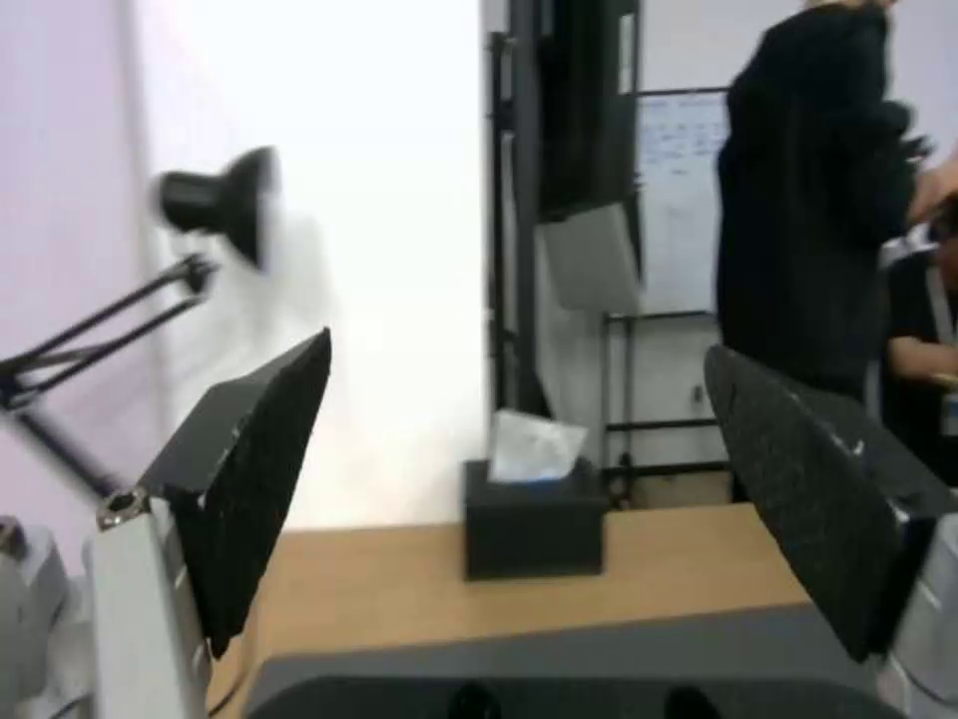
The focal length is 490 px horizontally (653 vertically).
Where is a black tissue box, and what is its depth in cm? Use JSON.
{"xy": [530, 527], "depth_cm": 67.3}
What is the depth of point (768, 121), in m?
1.166
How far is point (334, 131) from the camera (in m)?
0.761
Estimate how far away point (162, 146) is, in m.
0.753
